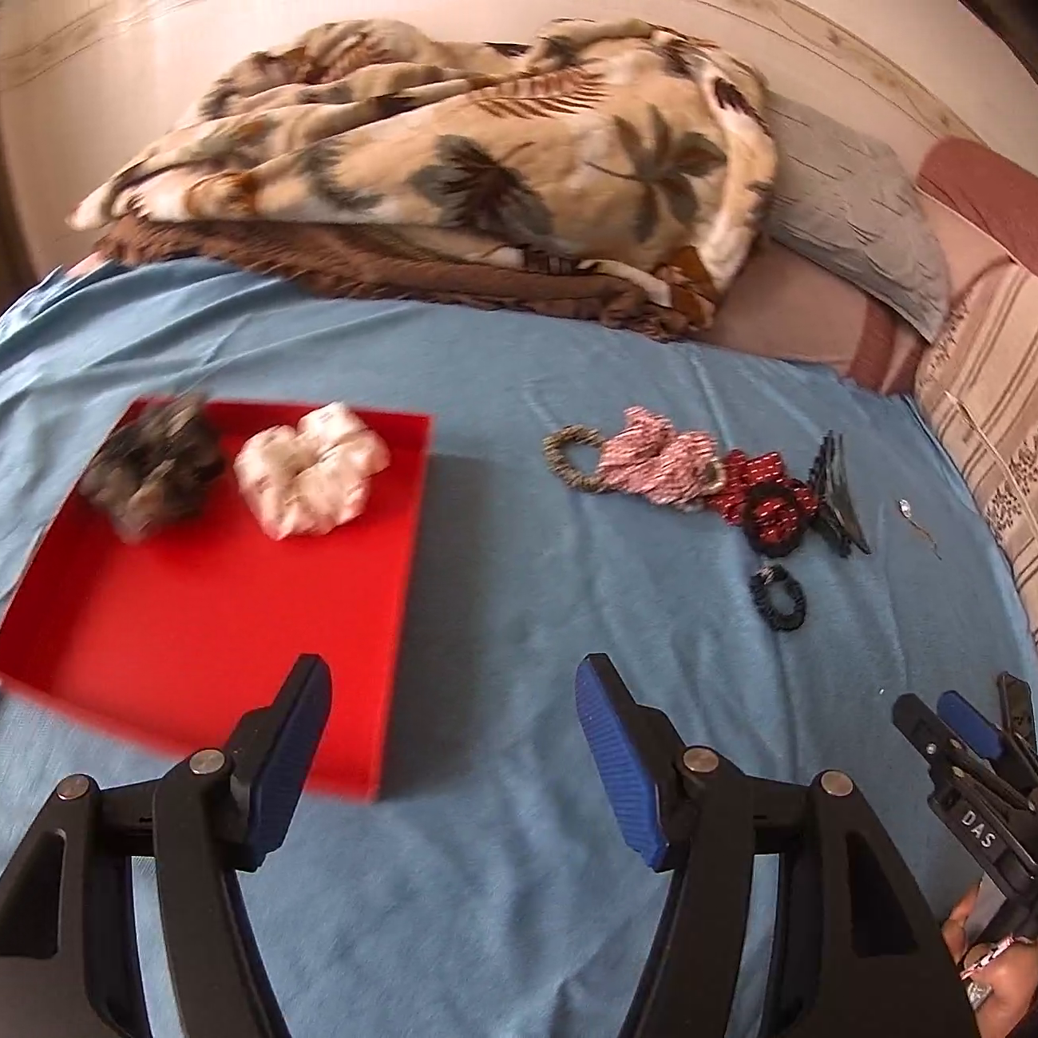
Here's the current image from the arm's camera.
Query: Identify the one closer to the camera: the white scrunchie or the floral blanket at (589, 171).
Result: The white scrunchie.
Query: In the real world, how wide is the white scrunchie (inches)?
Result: Roughly 3.6 inches.
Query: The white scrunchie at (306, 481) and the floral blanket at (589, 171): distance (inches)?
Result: Roughly 15.5 inches.
